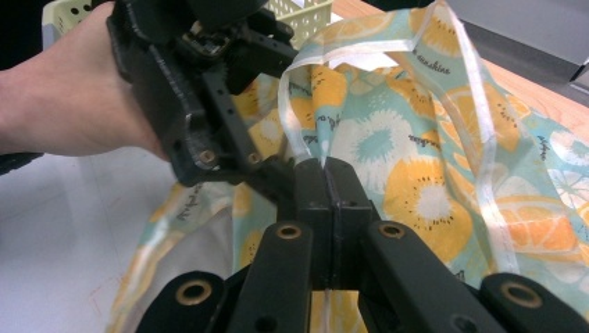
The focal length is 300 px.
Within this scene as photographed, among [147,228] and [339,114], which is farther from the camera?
[147,228]

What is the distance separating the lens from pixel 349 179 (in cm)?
9.4

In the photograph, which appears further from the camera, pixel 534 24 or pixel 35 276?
pixel 534 24

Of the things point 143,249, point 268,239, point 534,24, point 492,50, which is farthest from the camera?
point 492,50

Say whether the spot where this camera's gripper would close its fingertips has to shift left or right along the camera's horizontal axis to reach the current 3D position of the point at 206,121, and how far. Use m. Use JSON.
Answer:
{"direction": "left", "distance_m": 0.045}

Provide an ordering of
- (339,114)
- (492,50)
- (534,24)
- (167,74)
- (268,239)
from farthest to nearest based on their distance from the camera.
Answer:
(492,50)
(534,24)
(339,114)
(167,74)
(268,239)

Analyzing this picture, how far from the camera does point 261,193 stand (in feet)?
0.452

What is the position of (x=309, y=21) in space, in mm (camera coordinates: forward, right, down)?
(334, 17, -161)

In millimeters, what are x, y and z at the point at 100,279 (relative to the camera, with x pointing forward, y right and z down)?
(231, -149, 88)

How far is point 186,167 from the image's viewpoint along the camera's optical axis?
0.119m

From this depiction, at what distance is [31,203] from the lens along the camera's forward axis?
0.281 meters

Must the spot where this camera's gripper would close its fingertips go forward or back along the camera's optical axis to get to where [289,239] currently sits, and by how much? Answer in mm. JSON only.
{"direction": "back", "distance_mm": 44}

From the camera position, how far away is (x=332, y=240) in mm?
81

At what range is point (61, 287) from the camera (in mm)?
229

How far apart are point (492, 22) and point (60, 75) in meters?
1.839

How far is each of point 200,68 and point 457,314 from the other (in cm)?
13.2

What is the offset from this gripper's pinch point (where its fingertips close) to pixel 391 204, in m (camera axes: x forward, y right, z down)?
(0.031, 0.037, 0.012)

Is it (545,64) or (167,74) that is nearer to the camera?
(167,74)

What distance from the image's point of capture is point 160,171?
0.972ft

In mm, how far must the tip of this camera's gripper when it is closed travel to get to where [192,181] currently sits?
51

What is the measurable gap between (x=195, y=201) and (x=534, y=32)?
67.67 inches

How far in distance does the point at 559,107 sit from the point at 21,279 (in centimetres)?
54.9

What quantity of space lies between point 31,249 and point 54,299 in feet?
0.190

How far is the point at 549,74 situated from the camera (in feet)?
4.441

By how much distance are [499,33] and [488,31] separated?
2.10 inches

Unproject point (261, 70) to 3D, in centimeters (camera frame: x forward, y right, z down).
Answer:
(18.1, -1.9, -5.8)

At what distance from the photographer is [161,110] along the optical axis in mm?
127
